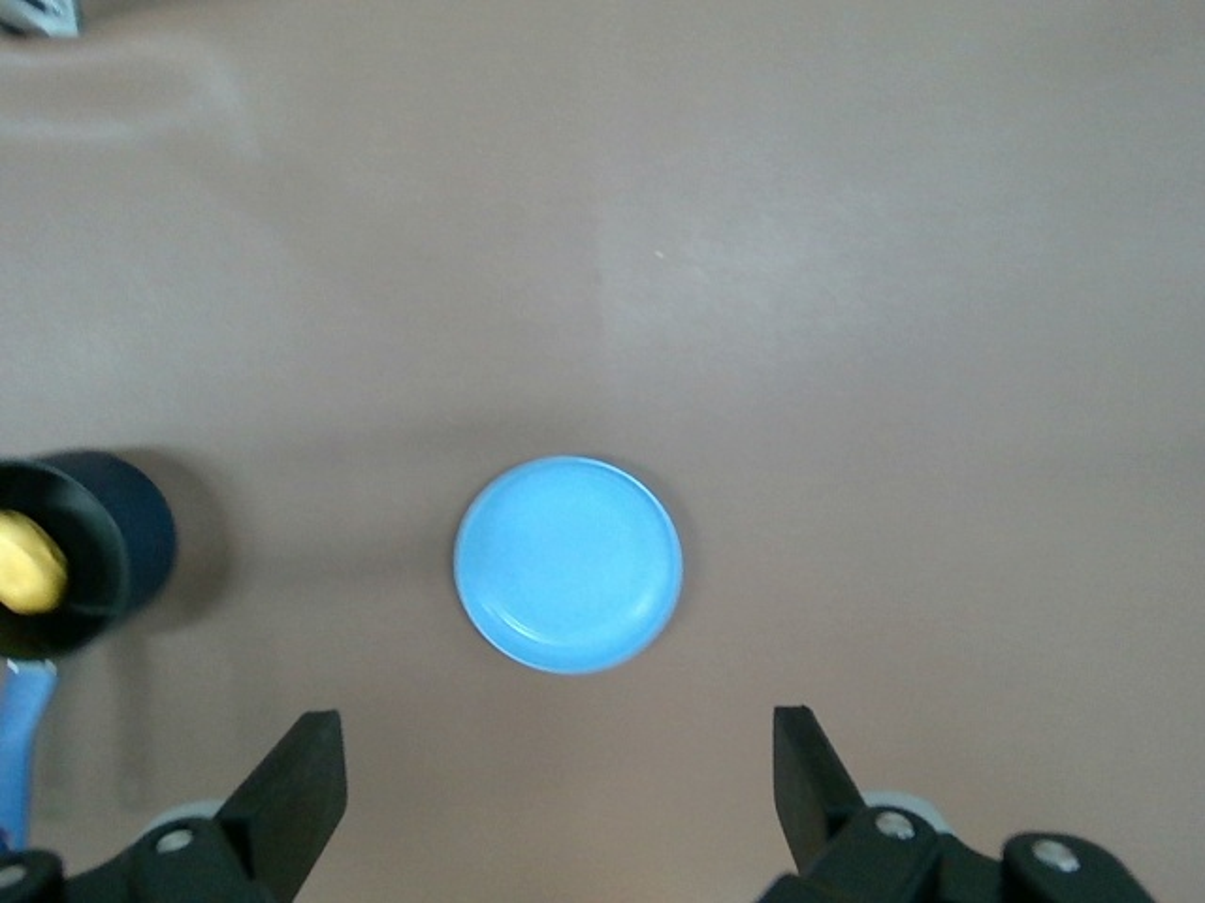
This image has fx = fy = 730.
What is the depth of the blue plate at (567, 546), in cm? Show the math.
Real size ≈ 20.1 cm
Opposite edges: (454, 565), (680, 565)
Size in the image = 680 − 454 = 226 px
Depth = focal length × real size / size in the image = 730 × 20.1 / 226 = 64.9 cm
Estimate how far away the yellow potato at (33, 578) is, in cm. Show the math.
Real size ≈ 7.8 cm
Opposite edges: (33, 523), (33, 614)
Size in the image = 614 − 523 = 91 px
Depth = focal length × real size / size in the image = 730 × 7.8 / 91 = 62.6 cm
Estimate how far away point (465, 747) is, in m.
0.70
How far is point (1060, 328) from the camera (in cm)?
63.6
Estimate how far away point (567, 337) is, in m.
0.64
